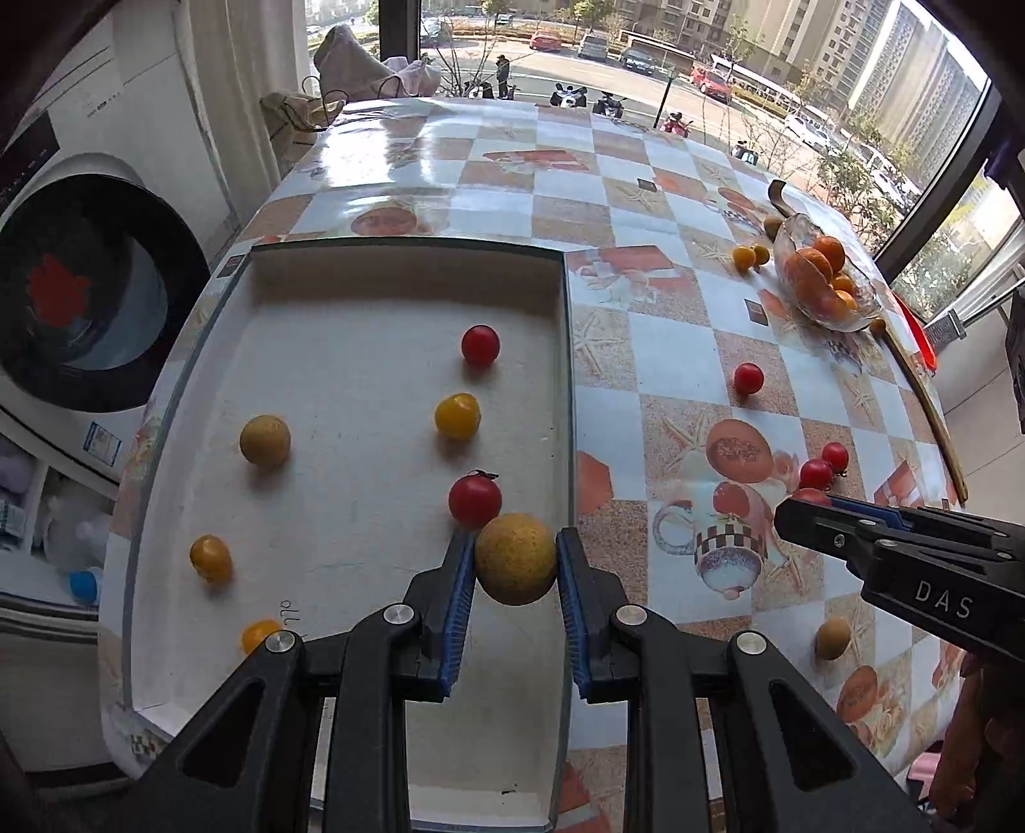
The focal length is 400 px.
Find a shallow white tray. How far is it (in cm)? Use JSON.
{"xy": [336, 336], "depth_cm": 21.2}
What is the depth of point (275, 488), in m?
0.17
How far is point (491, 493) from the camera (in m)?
0.17
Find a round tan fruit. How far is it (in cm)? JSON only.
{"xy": [264, 441], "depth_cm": 16.0}
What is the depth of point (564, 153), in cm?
33.8
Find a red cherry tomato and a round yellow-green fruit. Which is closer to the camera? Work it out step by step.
Red cherry tomato: pixel (482, 345), depth: about 19.8 cm
Round yellow-green fruit: pixel (514, 556), depth: about 10.5 cm
Depths: 10.5 < 19.8
Closer: round yellow-green fruit
